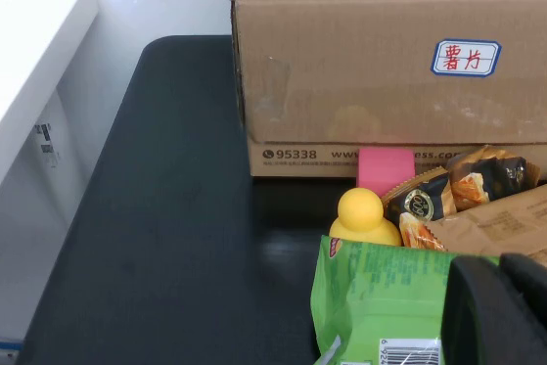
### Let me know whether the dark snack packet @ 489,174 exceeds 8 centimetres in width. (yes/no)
no

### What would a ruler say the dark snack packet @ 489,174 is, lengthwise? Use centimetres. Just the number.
5.4

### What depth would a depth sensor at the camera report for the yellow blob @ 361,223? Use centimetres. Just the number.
36.6

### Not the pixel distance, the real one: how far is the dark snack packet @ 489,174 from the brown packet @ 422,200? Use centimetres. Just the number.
5.0

